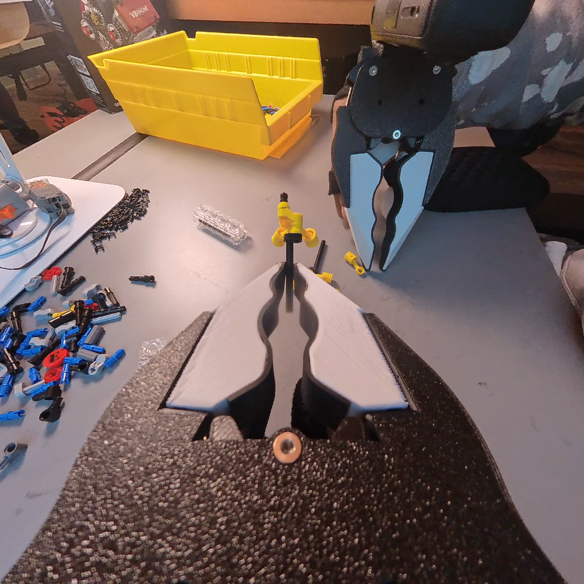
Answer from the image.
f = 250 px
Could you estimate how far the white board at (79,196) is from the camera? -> ~32.4 cm
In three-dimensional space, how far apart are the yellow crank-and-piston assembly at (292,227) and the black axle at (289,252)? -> ~1.5 cm
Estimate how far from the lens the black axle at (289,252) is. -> ~14.9 cm
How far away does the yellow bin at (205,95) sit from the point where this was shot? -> ~32.6 cm
